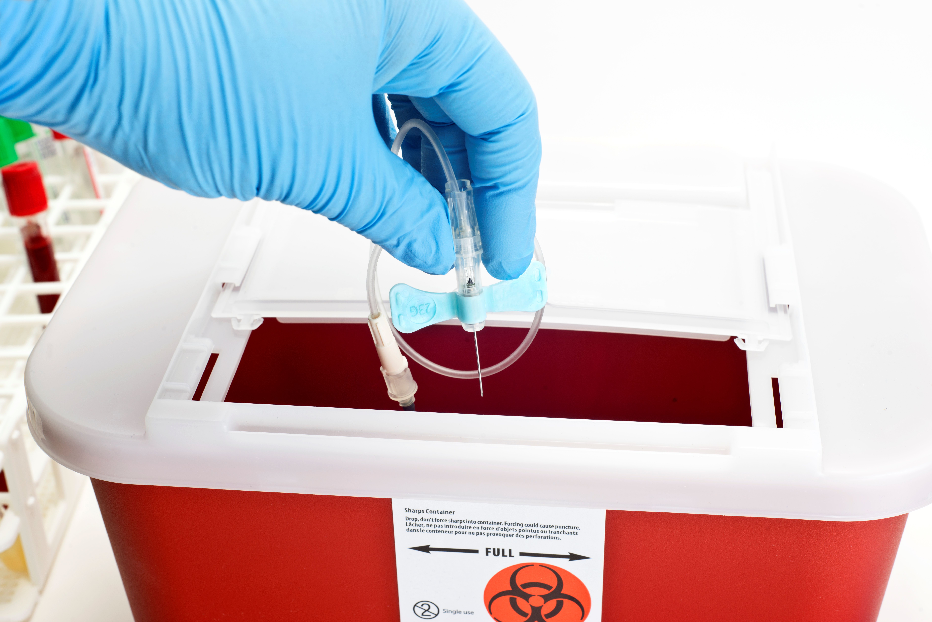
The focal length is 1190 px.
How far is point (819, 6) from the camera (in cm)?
40.5
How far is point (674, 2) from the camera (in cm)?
41.2
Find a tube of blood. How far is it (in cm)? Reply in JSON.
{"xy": [77, 166], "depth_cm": 46.6}
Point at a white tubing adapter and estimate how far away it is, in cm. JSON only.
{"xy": [392, 363], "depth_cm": 30.8}
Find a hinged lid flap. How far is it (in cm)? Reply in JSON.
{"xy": [582, 244], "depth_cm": 33.5}
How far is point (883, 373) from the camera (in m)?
0.294
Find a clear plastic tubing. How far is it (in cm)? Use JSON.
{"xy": [460, 286], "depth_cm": 30.3}
